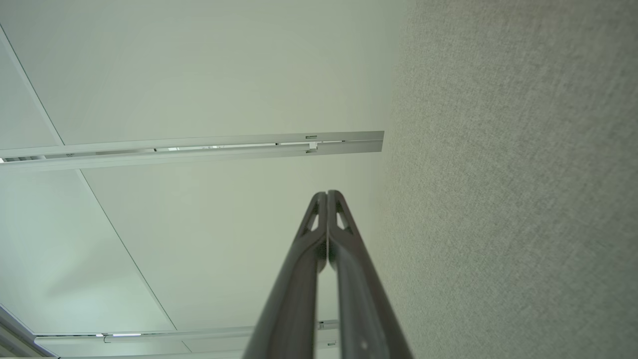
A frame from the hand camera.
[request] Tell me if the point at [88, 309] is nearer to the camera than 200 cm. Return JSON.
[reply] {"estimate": true}
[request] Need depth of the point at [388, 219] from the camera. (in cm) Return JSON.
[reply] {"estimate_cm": 39.7}
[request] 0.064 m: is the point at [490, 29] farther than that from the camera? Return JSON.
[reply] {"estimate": true}
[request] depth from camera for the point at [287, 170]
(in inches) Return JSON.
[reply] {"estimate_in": 33.6}
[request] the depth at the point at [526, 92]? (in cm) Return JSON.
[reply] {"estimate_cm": 13.7}
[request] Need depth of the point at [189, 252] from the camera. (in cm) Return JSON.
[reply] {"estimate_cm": 102.7}
